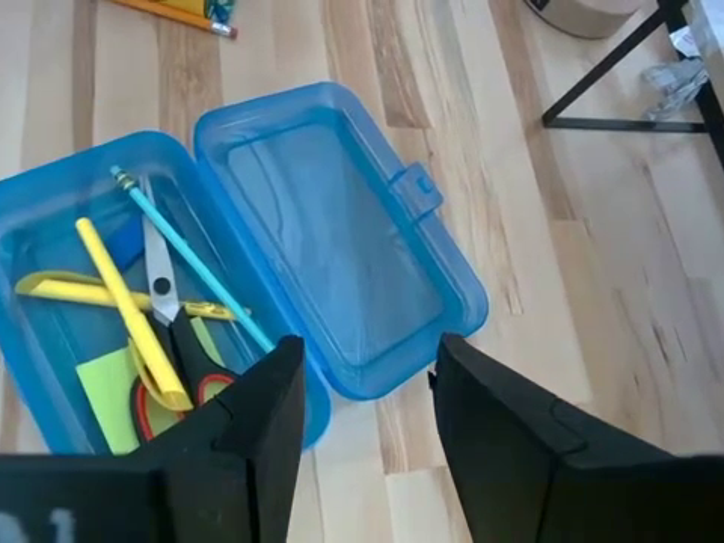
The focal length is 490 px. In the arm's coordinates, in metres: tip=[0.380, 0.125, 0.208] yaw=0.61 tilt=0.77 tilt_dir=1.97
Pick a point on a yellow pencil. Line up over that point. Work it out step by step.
Yellow pencil: at (175, 398)
Spot straight below the gripper: (271, 432)
Offset right in the image ≈ -0.057 m
Offset up in the image ≈ 0.014 m
Image right, in the arm's axes = (cos(yaw), sin(yaw)) = (cos(0.61), sin(0.61)) = (0.820, 0.573)
Image up, in the arm's axes = (-sin(yaw), cos(yaw)) = (-0.573, 0.820)
Move = offset right × image right + offset up × image up = -0.057 × (0.820, 0.573) + 0.014 × (-0.573, 0.820) = (-0.055, -0.021) m
Target = tip + move = (0.380, 0.125) + (-0.055, -0.021) = (0.325, 0.104) m
Distance to move = √((-0.055)² + (-0.021)²) = 0.059 m
Lined up before moving (within 0.02 m)? 0.059 ≥ 0.02, so no
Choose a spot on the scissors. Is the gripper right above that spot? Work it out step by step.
Scissors: at (205, 376)
Spot straight below the gripper: (271, 432)
Offset right in the image ≈ -0.042 m
Offset up in the image ≈ 0.029 m
Image right, in the arm's axes = (cos(yaw), sin(yaw)) = (cos(0.61), sin(0.61)) = (0.820, 0.573)
Image up, in the arm's axes = (-sin(yaw), cos(yaw)) = (-0.573, 0.820)
Move = offset right × image right + offset up × image up = -0.042 × (0.820, 0.573) + 0.029 × (-0.573, 0.820) = (-0.051, 0.000) m
Target = tip + move = (0.380, 0.125) + (-0.051, 0.000) = (0.329, 0.125) m
Distance to move = √((-0.051)² + 0.000²) = 0.051 m
Lined up (within 0.02 m)? 0.051 ≥ 0.02, so no
